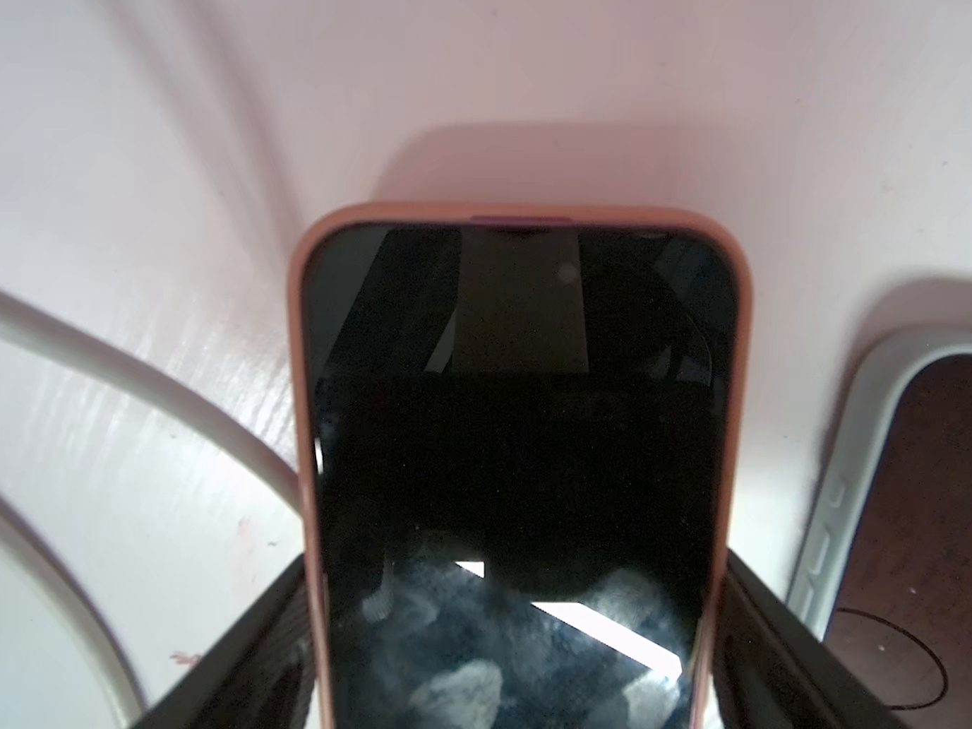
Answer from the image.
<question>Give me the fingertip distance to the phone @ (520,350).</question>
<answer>The gap is 0.046 metres.</answer>
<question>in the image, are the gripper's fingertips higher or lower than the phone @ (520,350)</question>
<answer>In the image, the gripper's fingertips appear lower than the phone @ (520,350).</answer>
